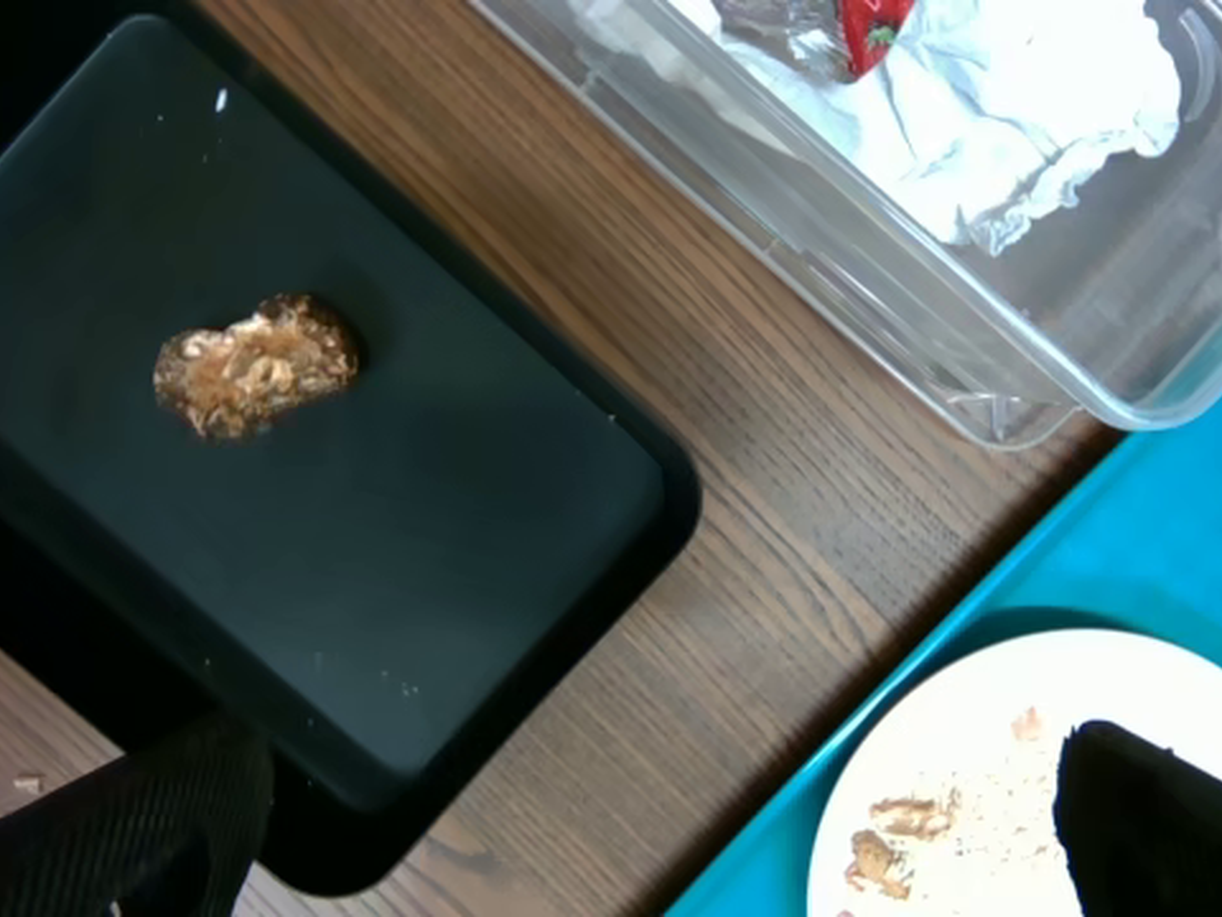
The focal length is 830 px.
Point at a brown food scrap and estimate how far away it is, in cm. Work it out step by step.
Location: (243, 373)
Endpoints: (165, 404), (350, 331)
Size in the image = sqrt((350 - 165)**2 + (404 - 331)**2) = 199 px
True size ~ 6.6 cm
Depth = focal length * true size / size in the image = 830 * 6.6 / 199 = 27.5 cm
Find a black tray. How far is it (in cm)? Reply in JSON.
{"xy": [350, 576], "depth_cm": 29.6}
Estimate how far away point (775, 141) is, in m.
0.207
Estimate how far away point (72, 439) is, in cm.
29.1
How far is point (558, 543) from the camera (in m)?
0.299
